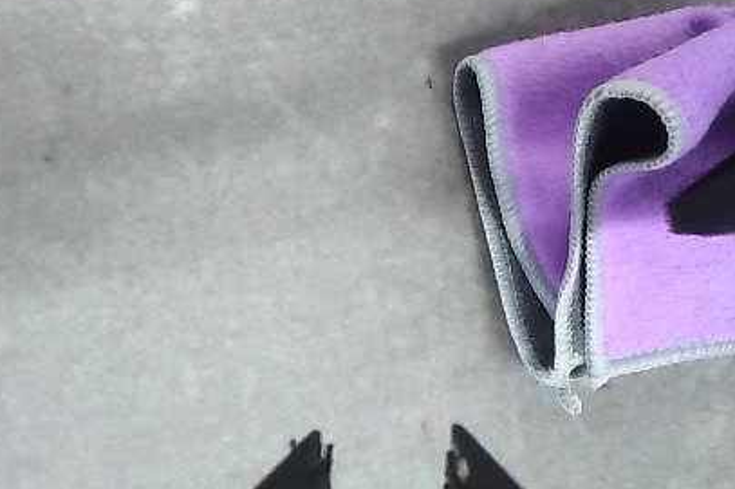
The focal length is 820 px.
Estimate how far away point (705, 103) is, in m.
0.23
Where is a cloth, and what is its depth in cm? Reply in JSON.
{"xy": [589, 125], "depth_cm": 23.2}
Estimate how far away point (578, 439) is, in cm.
29.2
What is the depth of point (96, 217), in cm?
23.9
